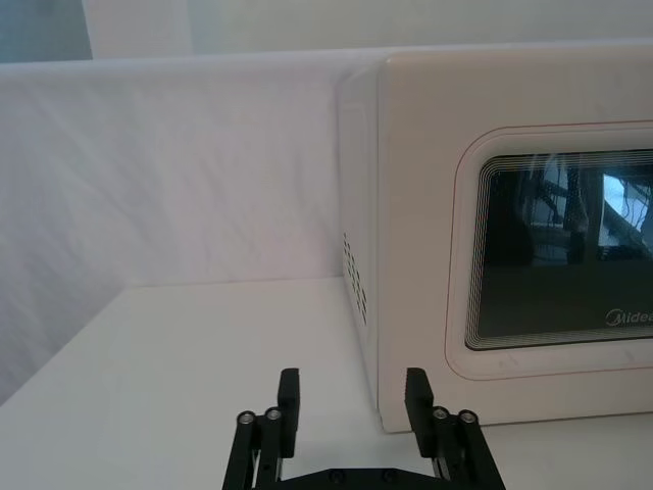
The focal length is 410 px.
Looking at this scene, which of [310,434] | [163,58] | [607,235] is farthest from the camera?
[163,58]

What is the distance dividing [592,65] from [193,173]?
1.425ft

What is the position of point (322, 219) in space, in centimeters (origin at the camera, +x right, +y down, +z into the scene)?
(-1.0, -3.3, 54.6)

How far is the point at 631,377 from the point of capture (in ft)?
0.906

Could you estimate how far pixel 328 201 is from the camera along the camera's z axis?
1.762ft

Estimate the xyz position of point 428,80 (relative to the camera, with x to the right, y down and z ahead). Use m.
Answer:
(0.048, -0.081, 0.199)

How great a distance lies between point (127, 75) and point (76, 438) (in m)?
0.383

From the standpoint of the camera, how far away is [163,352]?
40.8 centimetres

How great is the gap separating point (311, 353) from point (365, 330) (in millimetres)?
95

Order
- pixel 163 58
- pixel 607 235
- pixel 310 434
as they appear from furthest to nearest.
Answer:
pixel 163 58, pixel 310 434, pixel 607 235

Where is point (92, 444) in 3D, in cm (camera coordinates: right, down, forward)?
(-17.9, 15.1, 30.2)

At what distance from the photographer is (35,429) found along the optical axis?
314 mm

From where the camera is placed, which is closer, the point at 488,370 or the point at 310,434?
the point at 488,370

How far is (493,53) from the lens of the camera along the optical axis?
19.7 cm

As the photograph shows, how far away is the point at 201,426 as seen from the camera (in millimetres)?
320

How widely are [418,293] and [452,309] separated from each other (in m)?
0.025

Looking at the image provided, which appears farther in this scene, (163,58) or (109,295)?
(109,295)

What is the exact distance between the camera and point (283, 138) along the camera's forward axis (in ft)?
1.651

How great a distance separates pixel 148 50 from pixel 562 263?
555 mm

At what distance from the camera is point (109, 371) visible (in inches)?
14.96

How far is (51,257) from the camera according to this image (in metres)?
0.536

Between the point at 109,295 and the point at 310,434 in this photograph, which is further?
the point at 109,295

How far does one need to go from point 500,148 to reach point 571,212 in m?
0.066
